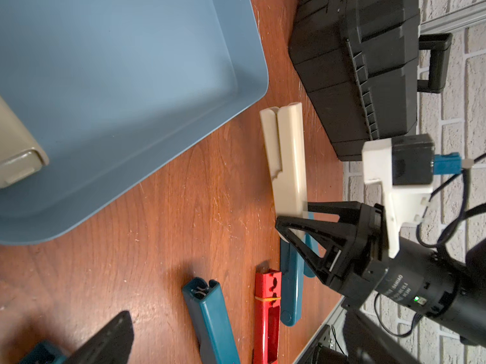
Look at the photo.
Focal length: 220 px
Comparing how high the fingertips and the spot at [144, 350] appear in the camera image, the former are higher.
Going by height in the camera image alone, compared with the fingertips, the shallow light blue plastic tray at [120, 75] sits higher.
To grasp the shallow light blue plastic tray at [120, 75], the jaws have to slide left.
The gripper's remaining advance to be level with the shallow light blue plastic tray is 12 cm.
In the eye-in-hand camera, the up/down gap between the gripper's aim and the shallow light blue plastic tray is 9 cm up.
